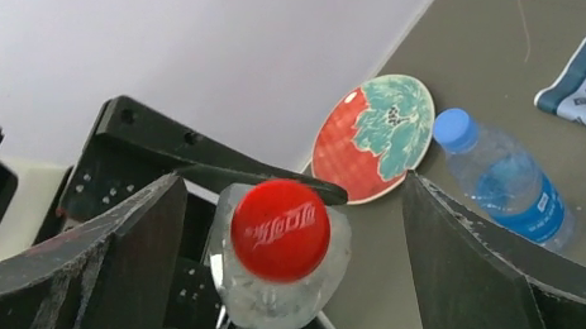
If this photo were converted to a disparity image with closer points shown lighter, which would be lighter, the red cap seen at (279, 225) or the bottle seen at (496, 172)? the red cap
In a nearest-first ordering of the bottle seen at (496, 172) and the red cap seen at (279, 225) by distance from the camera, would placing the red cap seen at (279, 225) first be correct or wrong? correct
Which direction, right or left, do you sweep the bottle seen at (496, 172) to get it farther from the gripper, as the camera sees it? right
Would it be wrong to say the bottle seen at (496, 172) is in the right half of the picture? no
